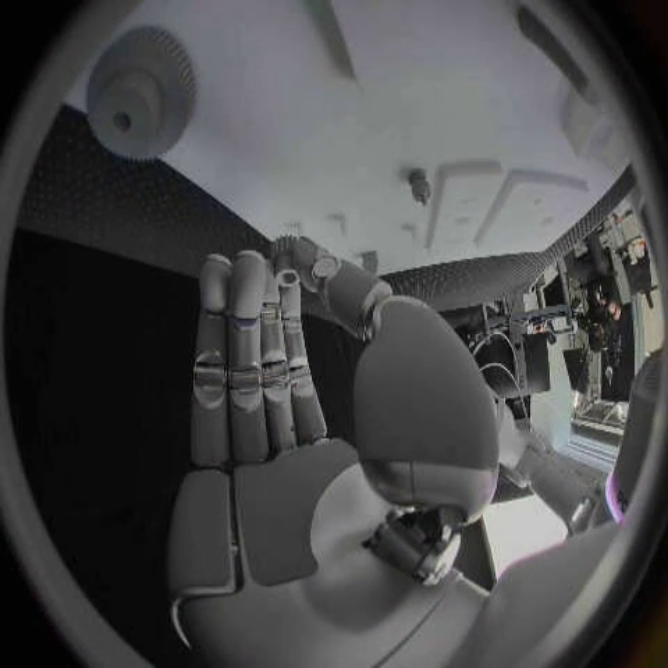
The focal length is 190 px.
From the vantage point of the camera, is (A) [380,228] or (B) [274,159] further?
(A) [380,228]

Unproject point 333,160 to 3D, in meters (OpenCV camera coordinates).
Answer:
(0.003, -0.089, 0.102)

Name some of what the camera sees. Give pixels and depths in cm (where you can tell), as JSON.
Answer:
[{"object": "grey gear", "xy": [138, 91]}, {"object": "board", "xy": [322, 125], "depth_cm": 7.9}, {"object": "small peg", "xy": [418, 183], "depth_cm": 10.7}]

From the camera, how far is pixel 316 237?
182 millimetres

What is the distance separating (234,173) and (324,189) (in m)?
0.066

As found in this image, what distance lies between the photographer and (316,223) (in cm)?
16.1

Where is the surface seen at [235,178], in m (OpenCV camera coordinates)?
(-0.063, -0.084, 0.102)

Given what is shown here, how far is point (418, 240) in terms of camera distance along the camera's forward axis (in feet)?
0.629

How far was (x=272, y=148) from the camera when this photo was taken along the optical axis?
8.8 centimetres

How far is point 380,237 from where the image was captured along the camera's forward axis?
188 millimetres

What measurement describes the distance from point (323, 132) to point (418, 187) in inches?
2.78

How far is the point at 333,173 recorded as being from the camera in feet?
0.365

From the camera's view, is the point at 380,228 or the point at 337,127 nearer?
the point at 337,127

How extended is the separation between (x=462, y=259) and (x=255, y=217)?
0.923ft

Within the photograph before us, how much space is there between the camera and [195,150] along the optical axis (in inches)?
2.89

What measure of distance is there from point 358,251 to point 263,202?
122 millimetres

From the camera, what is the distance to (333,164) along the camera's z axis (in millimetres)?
105

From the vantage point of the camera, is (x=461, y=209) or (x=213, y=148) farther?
(x=461, y=209)
